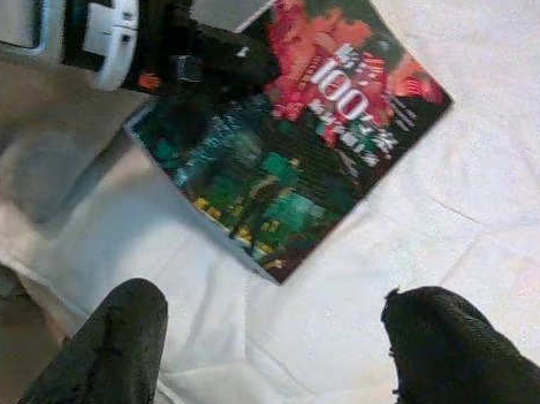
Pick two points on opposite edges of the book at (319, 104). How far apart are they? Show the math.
Physical size ≈ 18.4 cm
Edge pixels: (197, 209), (396, 39)
Size in the image = √((396 − 197)² + (209 − 39)²) = 262 px
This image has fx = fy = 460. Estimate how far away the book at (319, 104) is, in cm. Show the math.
Depth = focal length × physical size ÷ size in the image = 460 × 18.4 ÷ 262 = 32.3 cm
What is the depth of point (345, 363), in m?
0.253
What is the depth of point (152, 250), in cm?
33.0
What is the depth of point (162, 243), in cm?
32.9
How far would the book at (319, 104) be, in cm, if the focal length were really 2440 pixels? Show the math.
Depth = focal length × physical size ÷ size in the image = 2440 × 18.4 ÷ 262 = 171.4 cm
